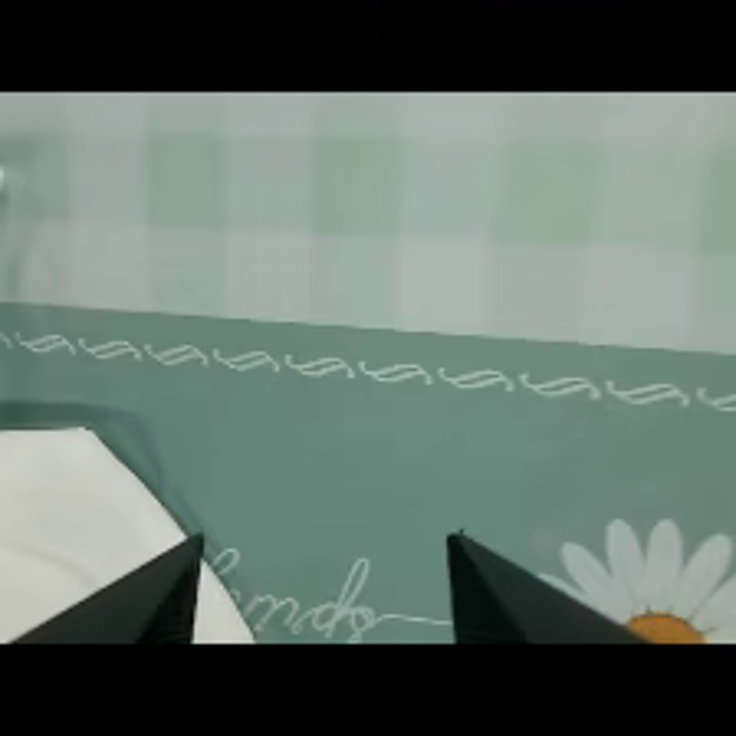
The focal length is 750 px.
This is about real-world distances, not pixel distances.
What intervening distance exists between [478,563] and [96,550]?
0.850 feet

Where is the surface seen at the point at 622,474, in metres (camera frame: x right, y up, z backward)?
(0.130, -0.028, -0.323)

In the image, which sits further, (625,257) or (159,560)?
(625,257)

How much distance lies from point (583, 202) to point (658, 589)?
0.168 metres

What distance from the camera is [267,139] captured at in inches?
13.23

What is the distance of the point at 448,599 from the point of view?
34.8 cm

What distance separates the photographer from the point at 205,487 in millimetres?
372

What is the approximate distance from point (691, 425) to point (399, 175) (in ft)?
0.532

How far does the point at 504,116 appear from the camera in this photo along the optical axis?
0.313 metres

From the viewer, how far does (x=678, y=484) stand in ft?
1.044

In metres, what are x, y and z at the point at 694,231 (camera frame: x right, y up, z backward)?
(0.151, 0.072, -0.305)

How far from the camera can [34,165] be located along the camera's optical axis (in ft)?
1.190

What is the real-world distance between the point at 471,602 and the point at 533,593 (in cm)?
2.3

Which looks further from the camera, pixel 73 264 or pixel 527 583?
pixel 73 264

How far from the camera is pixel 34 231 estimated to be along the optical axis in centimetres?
37.0

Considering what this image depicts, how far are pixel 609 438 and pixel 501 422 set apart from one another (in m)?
0.046

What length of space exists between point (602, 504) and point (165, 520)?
20.5 centimetres

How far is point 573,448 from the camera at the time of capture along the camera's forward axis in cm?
32.7

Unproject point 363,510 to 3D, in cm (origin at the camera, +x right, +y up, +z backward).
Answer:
(2.0, -4.8, -35.4)

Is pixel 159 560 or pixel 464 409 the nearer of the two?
pixel 159 560

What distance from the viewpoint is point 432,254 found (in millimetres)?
329
